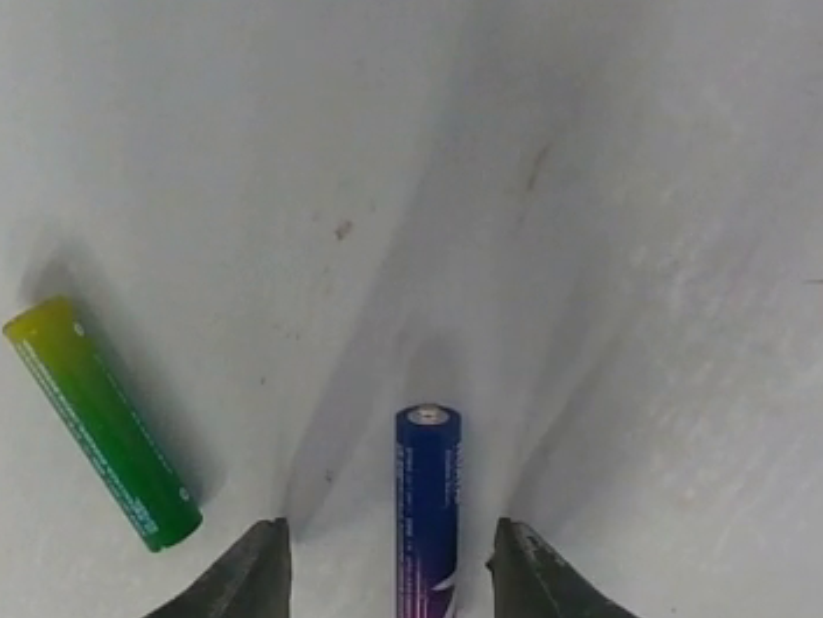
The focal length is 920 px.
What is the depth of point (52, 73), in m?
0.133
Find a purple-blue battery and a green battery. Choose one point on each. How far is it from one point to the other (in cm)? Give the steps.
Purple-blue battery: at (427, 430), depth ~ 14.0 cm
Green battery: at (50, 336), depth ~ 14.0 cm
Offset across the image ~ 6.0 cm
Depth offset = 14.0 - 14.0 = 0.0 cm
Distance = sqrt(offset across the image**2 + depth offset**2) = sqrt(6.0**2 + 0.0**2) = 6.0 cm
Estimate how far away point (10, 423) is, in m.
0.155
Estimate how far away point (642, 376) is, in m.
0.144
